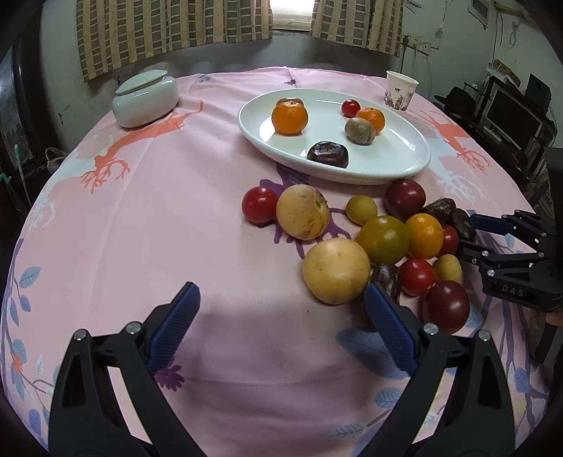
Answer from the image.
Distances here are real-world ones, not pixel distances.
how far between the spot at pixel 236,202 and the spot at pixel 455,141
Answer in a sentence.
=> The actual distance between the spot at pixel 236,202 and the spot at pixel 455,141 is close to 17.0 inches.
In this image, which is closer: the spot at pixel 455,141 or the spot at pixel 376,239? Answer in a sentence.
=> Of the spot at pixel 455,141 and the spot at pixel 376,239, the lower depth value goes to the spot at pixel 376,239.
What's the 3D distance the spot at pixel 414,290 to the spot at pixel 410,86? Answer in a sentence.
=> The Euclidean distance from the spot at pixel 414,290 to the spot at pixel 410,86 measures 15.6 inches.
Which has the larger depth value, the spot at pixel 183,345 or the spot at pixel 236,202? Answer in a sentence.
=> As for the spot at pixel 183,345 and the spot at pixel 236,202, the farther away is the spot at pixel 236,202.
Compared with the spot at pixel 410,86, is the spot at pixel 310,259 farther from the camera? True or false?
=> false
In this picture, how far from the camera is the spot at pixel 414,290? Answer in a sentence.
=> The camera is separated from the spot at pixel 414,290 by 5.2 inches.
